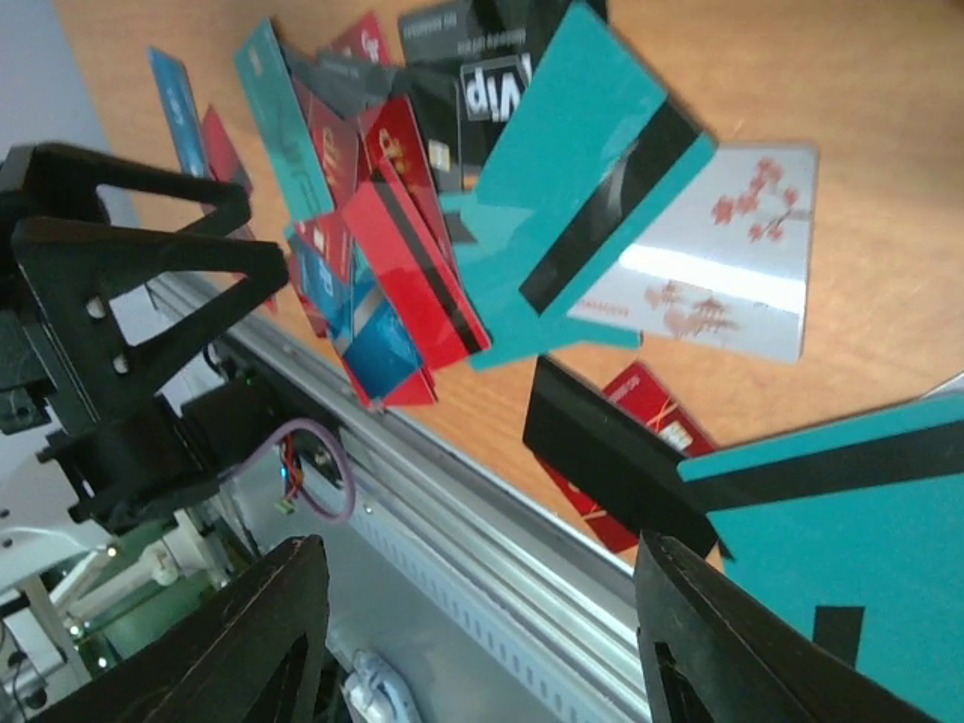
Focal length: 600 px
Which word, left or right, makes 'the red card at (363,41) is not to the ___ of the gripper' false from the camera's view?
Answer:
left
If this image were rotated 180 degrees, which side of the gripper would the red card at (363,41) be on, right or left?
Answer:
right
